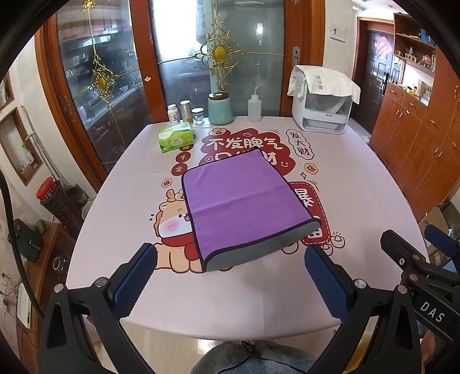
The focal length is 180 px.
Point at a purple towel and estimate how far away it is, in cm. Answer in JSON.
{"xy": [239, 201], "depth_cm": 46.5}
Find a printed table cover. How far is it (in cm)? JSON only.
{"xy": [115, 219], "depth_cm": 44.7}
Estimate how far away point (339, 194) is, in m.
0.469
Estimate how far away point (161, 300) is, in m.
0.305
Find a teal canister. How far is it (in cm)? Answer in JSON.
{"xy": [220, 108], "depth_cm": 70.3}
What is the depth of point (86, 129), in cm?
88.9
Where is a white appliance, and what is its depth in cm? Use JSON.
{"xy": [322, 100], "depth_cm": 60.6}
